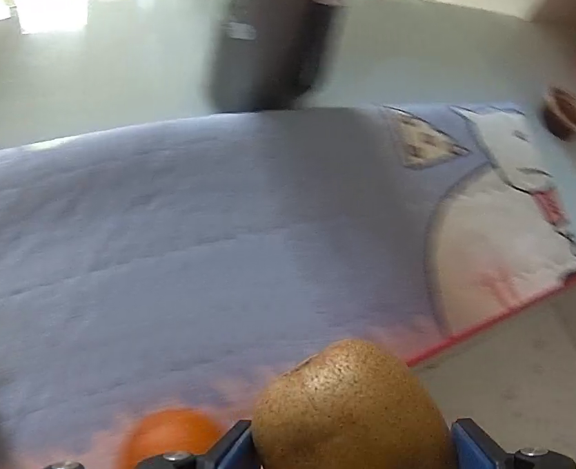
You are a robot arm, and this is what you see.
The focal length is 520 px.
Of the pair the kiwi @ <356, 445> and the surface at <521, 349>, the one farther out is the surface at <521, 349>.
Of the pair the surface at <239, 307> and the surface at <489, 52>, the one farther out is the surface at <489, 52>.
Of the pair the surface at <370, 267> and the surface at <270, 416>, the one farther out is the surface at <370, 267>.
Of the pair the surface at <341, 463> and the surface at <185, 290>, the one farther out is the surface at <185, 290>.
